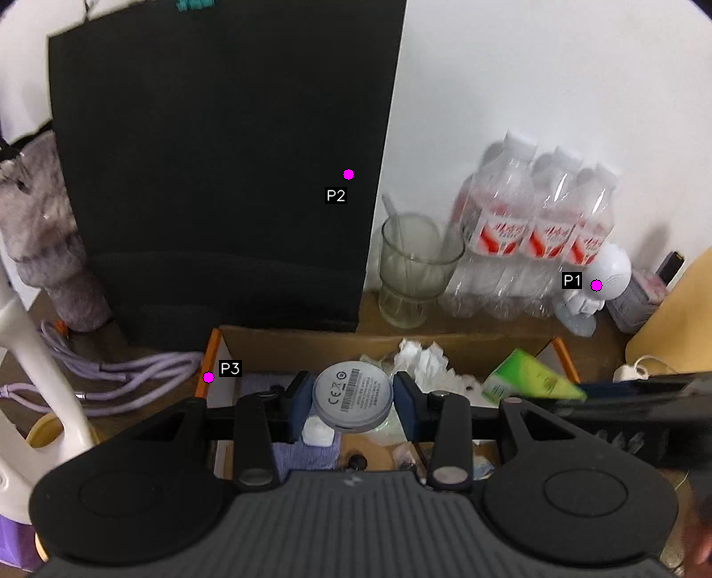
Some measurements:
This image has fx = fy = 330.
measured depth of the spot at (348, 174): 195 millimeters
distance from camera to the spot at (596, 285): 349 millimeters
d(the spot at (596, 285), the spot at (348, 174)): 360 millimeters
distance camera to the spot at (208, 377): 233 millimeters
